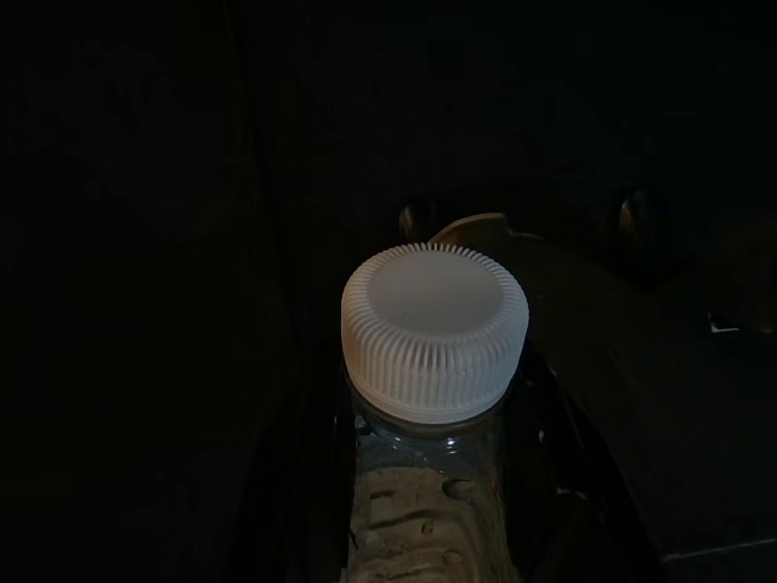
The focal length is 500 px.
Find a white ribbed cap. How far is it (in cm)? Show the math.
Position in the image: (435, 315)
Edge pixels: (341, 334), (525, 334)
Apparent span = 525 - 341 = 184 px
Real span ≈ 2.8 cm
Depth = focal length * real span / apparent span = 500 * 2.8 / 184 = 7.6 cm
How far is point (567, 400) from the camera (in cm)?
7.6
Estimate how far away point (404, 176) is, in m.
0.616
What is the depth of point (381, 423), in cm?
7.7
